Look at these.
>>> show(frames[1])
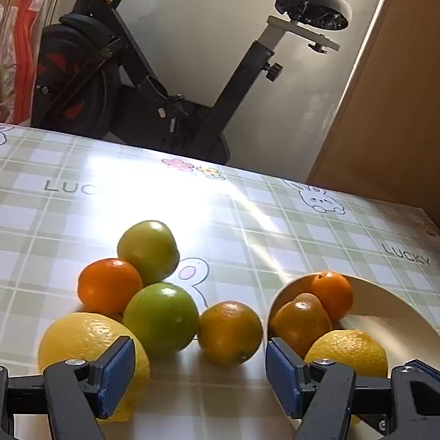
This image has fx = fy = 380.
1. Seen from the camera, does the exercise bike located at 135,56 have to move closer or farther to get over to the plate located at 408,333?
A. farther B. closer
B
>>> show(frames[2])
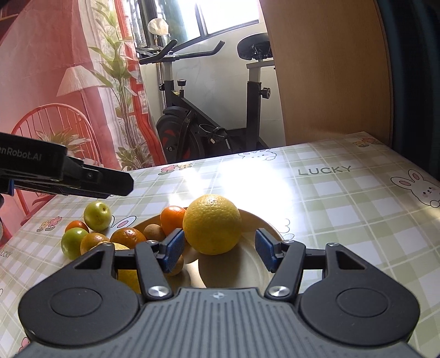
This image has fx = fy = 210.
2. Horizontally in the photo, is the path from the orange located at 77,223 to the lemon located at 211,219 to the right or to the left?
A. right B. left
A
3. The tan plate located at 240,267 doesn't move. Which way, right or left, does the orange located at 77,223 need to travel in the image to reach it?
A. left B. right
B
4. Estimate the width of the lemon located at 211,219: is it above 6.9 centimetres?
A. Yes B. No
B
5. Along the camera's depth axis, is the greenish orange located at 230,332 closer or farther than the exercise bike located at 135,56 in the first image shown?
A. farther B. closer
B
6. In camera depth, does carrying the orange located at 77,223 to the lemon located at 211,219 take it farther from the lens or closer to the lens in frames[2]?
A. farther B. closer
B
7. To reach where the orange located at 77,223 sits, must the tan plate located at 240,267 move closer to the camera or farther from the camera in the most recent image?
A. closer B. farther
B
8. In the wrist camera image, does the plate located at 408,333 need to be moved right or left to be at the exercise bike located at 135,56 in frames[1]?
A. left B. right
A
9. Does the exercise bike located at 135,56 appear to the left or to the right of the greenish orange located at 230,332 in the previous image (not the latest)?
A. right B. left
B
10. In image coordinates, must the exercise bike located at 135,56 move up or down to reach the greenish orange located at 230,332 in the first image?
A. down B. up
A
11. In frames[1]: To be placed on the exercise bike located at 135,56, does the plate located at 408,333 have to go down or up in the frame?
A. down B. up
B
